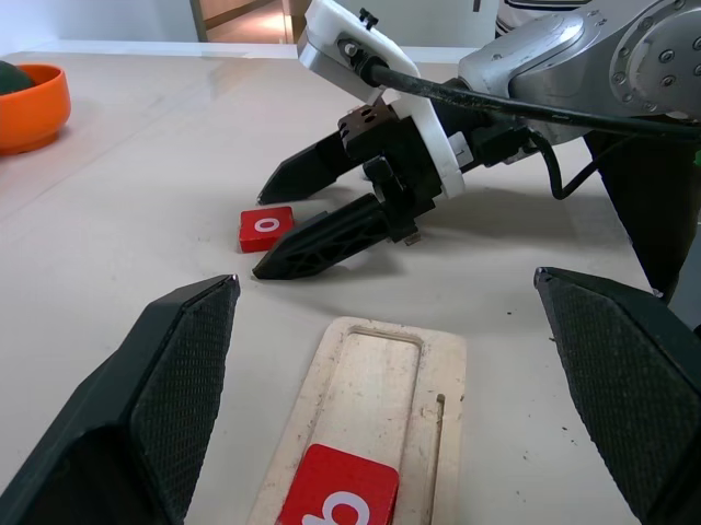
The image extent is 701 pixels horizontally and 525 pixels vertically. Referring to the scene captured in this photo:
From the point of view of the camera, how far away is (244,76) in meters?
0.532

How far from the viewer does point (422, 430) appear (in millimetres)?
146

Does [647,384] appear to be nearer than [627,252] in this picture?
Yes

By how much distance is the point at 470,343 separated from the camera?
182mm

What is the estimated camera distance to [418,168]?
0.206 meters

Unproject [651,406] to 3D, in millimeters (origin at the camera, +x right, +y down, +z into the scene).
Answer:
(47, 22, 65)

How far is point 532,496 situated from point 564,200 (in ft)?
0.641

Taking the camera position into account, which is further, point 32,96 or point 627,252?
point 32,96

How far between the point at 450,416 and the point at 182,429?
104mm

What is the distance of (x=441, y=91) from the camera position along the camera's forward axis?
0.502 feet

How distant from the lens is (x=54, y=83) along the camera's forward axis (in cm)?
36.1

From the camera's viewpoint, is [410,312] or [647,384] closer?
[647,384]

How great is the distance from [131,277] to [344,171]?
0.138 metres

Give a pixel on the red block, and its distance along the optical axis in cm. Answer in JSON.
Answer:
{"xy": [338, 503], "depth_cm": 12.4}

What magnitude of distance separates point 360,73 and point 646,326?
14.4 centimetres

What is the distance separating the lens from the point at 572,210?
10.25 inches

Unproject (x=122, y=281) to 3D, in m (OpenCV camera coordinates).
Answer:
(-0.120, 0.008, 0.225)

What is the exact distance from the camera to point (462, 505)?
0.432 feet
